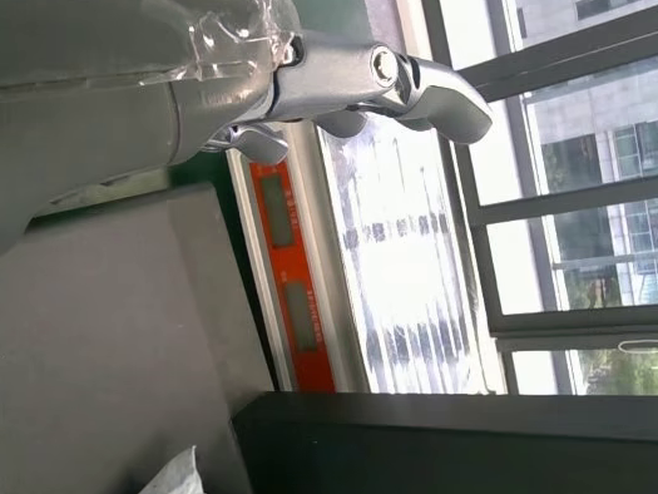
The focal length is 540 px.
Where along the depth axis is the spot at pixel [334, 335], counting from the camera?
approximately 394 mm
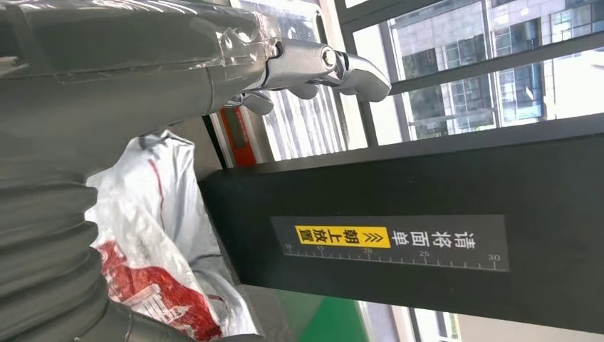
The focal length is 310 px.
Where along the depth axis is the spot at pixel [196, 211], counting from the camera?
approximately 354 mm
